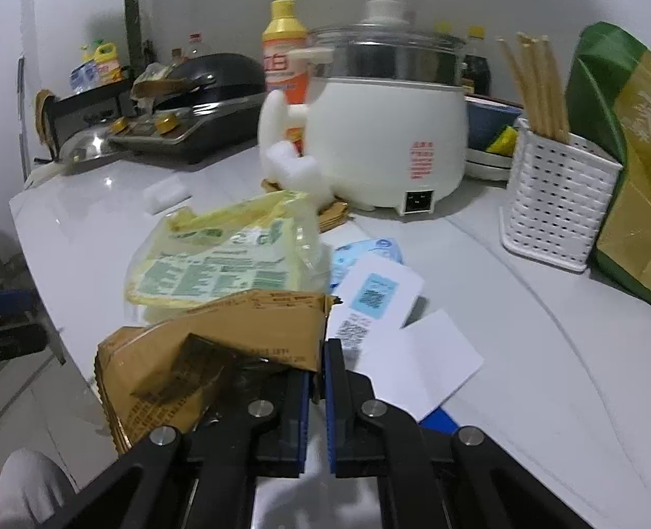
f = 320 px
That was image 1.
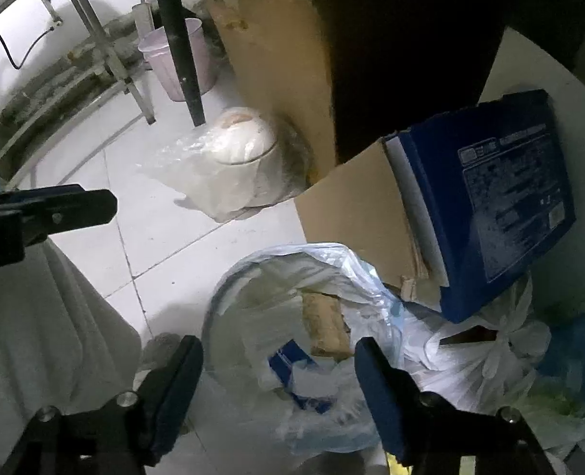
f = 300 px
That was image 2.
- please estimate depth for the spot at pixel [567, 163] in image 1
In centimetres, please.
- about 19.2 cm
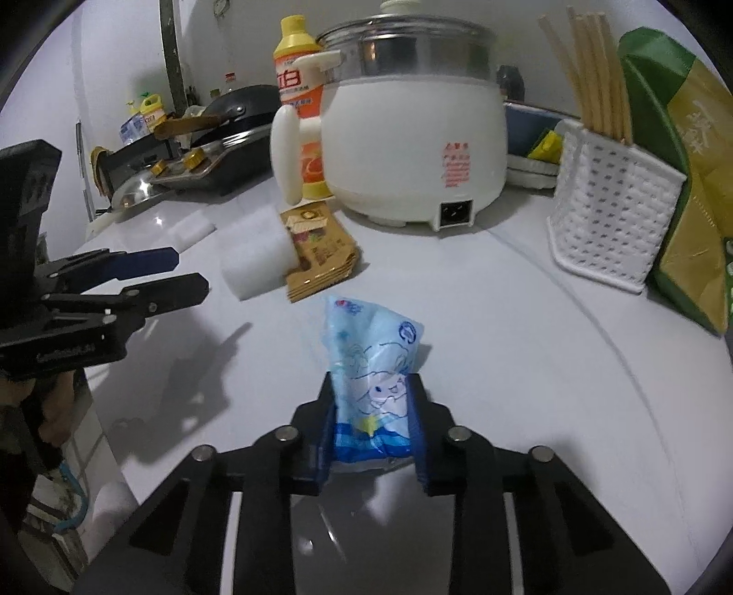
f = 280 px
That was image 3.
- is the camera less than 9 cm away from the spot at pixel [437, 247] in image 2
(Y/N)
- N
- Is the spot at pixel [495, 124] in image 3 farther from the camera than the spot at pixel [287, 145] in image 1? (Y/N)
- N
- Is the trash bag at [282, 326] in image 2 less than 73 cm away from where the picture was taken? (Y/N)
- Y
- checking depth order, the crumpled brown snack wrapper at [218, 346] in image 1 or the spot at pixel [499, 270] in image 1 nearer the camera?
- the crumpled brown snack wrapper at [218, 346] in image 1
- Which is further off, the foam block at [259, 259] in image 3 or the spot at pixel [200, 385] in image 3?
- the foam block at [259, 259] in image 3
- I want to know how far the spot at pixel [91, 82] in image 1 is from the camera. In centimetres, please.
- about 75.7 cm
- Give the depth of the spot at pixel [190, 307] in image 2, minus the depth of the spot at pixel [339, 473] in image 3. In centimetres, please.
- 51.0 cm
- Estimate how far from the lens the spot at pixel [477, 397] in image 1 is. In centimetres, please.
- about 15.5 cm
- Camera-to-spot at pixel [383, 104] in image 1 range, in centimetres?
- about 24.2 cm
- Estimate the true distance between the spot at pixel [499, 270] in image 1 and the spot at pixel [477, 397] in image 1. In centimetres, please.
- about 13.1 cm
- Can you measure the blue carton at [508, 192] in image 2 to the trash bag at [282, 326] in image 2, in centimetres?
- about 36.1 cm
